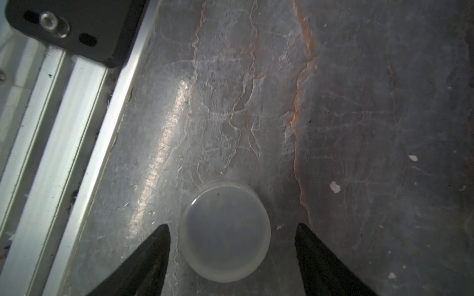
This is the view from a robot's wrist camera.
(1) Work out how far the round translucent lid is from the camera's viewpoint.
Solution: 111 mm
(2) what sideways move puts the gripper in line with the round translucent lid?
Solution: left by 7 mm
